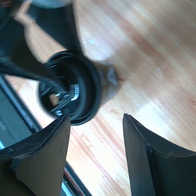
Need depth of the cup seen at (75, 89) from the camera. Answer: Around 7.3in.
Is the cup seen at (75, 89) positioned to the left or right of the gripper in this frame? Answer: It's left for the cup seen at (75, 89).
